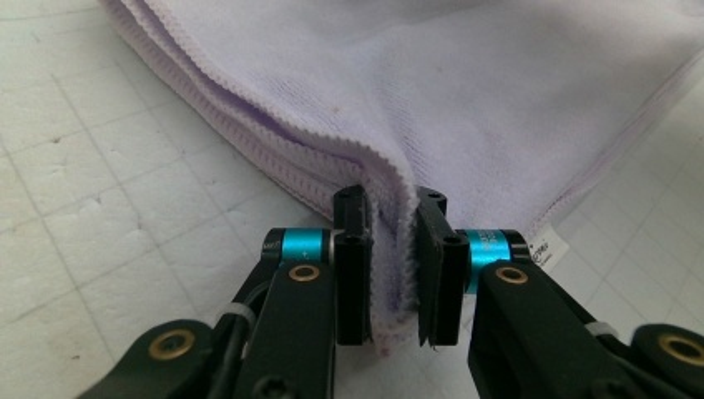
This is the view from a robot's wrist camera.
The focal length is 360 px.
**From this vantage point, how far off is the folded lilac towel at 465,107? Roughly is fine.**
6 in, roughly.

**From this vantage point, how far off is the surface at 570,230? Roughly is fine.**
5 in, roughly.

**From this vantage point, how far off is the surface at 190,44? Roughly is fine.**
4 in, roughly.

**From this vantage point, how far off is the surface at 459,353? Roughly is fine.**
4 in, roughly.

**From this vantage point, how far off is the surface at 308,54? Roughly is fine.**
6 in, roughly.

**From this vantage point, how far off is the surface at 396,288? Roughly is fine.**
4 in, roughly.

